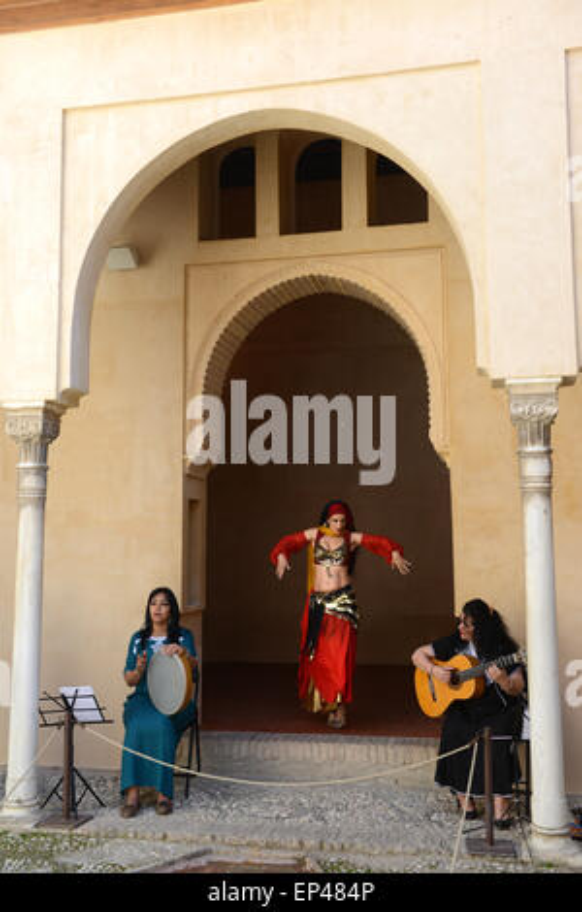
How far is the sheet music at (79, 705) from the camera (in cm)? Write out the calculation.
Endpoints: (59, 689), (103, 721)
Actual size ≈ 35.6 cm
Size in pixels = sqrt((103 - 59)^2 + (721 - 689)^2) = 54 px
Focal length ≈ 870 px
Distance = focal length * actual size / size in pixels = 870 * 35.6 / 54 = 573.6 cm
